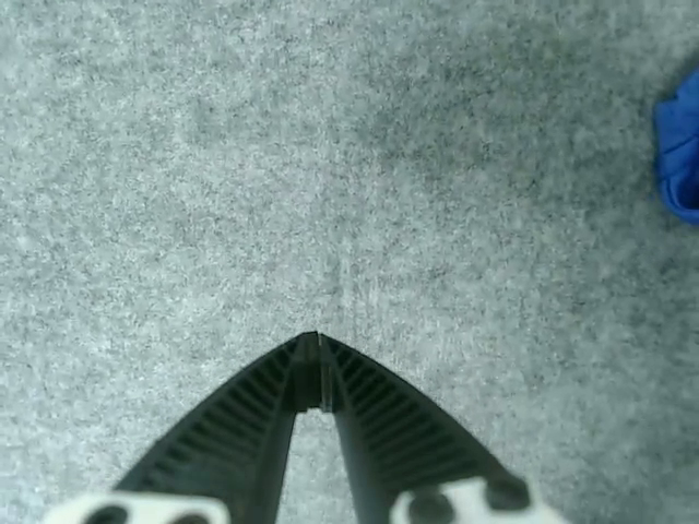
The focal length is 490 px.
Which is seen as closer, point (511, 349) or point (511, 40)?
point (511, 40)

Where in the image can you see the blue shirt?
(684, 153)

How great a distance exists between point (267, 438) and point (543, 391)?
6.40 inches

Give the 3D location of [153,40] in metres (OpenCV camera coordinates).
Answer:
(-0.076, -0.087, 0.195)

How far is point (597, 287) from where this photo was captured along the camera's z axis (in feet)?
0.674

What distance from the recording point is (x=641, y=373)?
0.213 m

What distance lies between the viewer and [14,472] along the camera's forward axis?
0.802ft

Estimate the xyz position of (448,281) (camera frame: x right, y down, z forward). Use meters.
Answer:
(0.043, 0.008, 0.209)

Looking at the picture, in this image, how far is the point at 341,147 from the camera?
0.199 meters

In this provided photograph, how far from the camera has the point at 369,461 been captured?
87 millimetres

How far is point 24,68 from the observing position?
200mm

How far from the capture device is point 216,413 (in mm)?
98

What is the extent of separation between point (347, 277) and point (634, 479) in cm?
15.9

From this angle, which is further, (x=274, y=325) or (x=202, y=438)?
(x=274, y=325)

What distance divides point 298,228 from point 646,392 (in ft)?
0.544

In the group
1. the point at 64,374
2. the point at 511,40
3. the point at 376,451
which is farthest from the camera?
the point at 64,374

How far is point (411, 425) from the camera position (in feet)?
0.312

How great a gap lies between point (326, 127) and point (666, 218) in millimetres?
141
